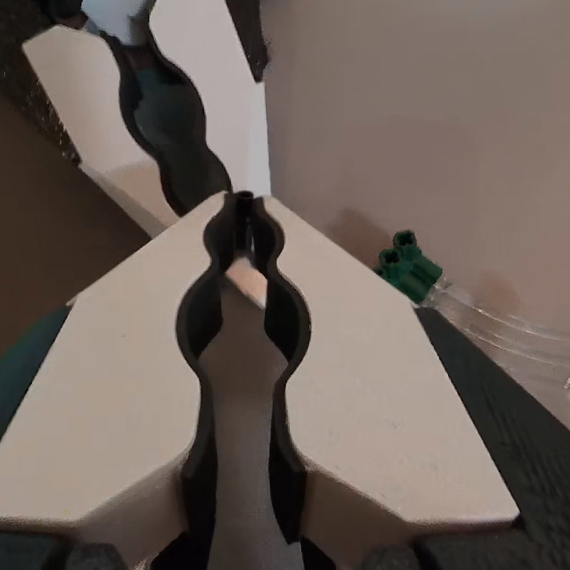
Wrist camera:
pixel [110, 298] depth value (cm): 10
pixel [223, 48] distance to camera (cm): 17
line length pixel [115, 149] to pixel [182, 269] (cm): 9
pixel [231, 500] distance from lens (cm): 18
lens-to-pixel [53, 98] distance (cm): 17
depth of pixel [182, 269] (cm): 10
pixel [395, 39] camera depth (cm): 25
